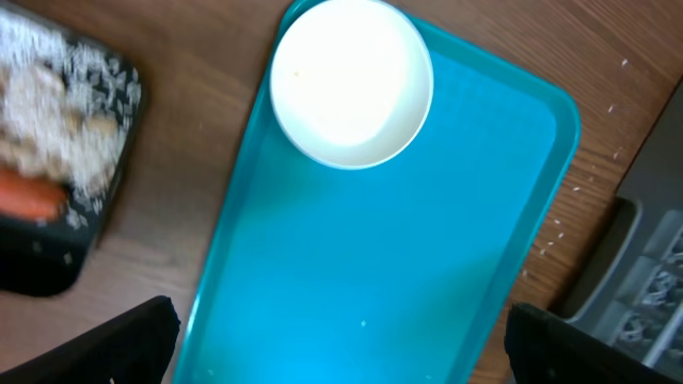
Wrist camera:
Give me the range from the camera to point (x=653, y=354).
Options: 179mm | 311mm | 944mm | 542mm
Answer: 311mm
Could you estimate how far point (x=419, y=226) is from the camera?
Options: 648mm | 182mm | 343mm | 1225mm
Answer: 343mm
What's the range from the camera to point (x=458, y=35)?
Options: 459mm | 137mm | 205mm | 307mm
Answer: 307mm
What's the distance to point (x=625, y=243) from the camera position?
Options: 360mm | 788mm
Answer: 360mm
